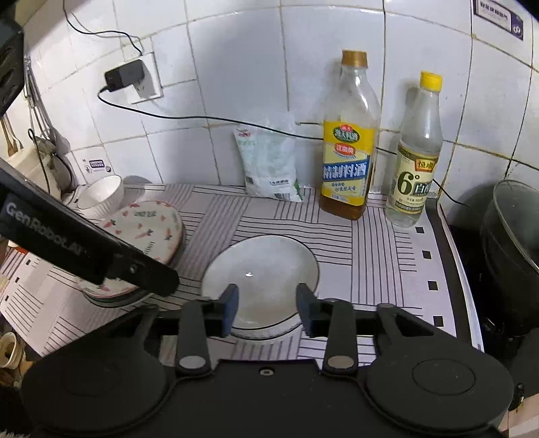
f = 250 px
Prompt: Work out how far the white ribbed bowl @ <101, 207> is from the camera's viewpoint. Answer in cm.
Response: It's 43.9 cm away.

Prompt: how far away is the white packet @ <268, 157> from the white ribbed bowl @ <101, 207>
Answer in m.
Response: They're about 0.354 m apart.

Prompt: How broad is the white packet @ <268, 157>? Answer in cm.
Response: Looks like 8.7 cm.

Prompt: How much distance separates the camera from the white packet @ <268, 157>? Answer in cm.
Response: The white packet @ <268, 157> sits about 40.3 cm away.

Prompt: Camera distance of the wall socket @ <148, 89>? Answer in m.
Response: Estimated at 0.388 m.

